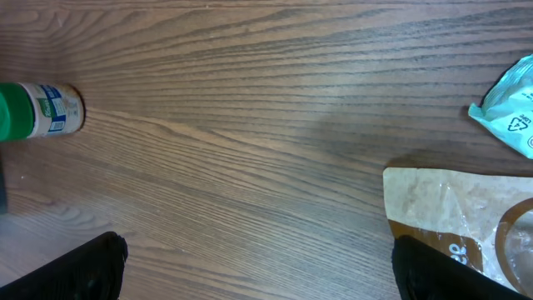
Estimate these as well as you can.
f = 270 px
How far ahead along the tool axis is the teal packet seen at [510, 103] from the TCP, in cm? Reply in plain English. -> The axial distance from the jaws to the teal packet seen at [510, 103] is 10 centimeters.
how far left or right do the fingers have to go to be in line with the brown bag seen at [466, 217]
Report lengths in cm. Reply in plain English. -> To line the gripper up with the brown bag seen at [466, 217], it needs to move 14 centimeters right.
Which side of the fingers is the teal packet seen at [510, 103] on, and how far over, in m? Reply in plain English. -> The lateral shift required before the jaws line up with the teal packet seen at [510, 103] is 0.16 meters right.
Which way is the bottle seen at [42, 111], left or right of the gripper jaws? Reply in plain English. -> In this image, the bottle seen at [42, 111] sits on the gripper's left.
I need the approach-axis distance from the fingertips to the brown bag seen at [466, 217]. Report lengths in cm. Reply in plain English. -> Projected onto the approach axis, the distance from the fingertips to the brown bag seen at [466, 217] comes to 8 centimeters.
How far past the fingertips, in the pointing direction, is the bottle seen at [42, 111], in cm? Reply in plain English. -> To be level with the bottle seen at [42, 111], the gripper must still advance 23 centimeters.
